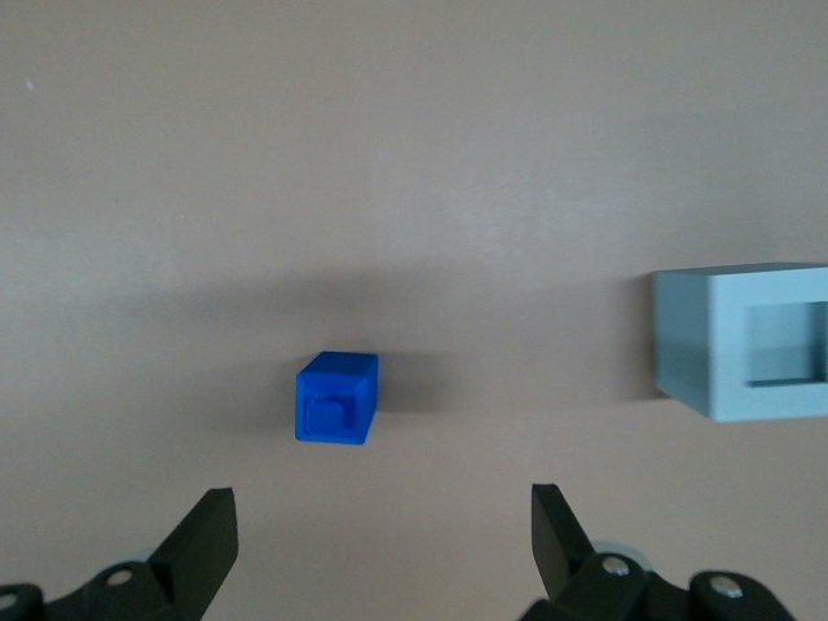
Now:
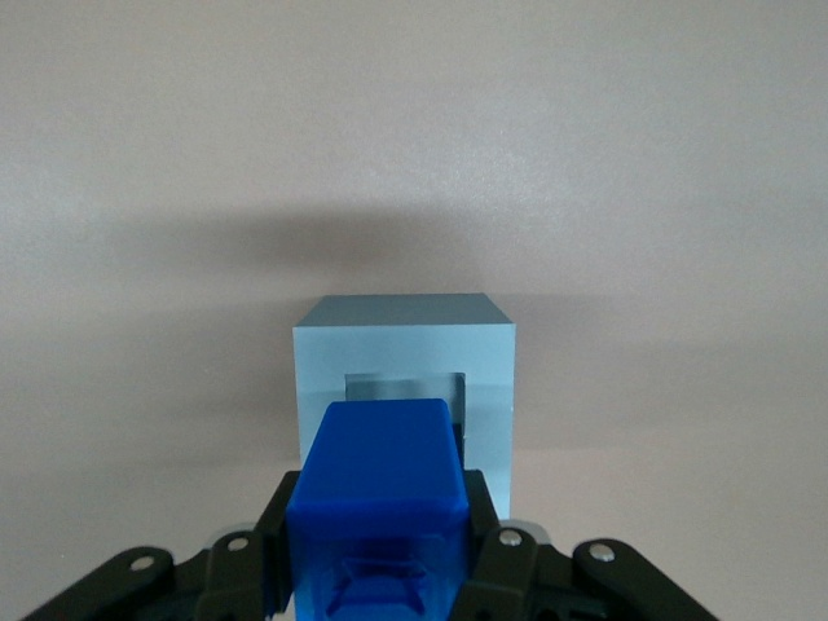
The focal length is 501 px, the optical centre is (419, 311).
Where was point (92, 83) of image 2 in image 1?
[492, 129]
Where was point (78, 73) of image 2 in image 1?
[482, 122]
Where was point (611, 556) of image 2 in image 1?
on the gripper
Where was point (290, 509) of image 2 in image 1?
on the gripper
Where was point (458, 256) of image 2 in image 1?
[756, 237]
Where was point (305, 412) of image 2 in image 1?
[717, 339]
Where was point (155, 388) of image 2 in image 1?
[526, 351]
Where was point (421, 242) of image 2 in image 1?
[728, 228]
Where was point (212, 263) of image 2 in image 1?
[573, 252]
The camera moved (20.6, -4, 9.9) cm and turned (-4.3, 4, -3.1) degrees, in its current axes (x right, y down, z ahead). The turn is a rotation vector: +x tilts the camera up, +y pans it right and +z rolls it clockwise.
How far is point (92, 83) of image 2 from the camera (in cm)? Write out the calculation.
In image 1: (492, 129)
Lens distortion: small
Without the rotation = (492, 129) rotated by (4.3, -4, 3.1) degrees = (469, 90)
Shift in x = 469 − 92 = 377 px
Pixels from centre = 469 − 419 = 50 px
Depth = (focal length × move right − pixels from centre × move ahead) / shift = (501 × 20.6 − 50 × 9.9) / 377 = (10320.6 − 495) / 377 = 9825.6 / 377 = 26.1 cm
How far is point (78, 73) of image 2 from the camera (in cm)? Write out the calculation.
In image 1: (482, 122)
Lens distortion: small
Without the rotation = (482, 122) rotated by (4.3, -4, 3.1) degrees = (460, 82)
Shift in x = 460 − 78 = 382 px
Pixels from centre = 460 − 419 = 41 px
Depth = (focal length × move right − pixels from centre × move ahead) / shift = (501 × 20.6 − 41 × 9.9) / 382 = (10320.6 − 405.9) / 382 = 9914.7 / 382 = 26.0 cm
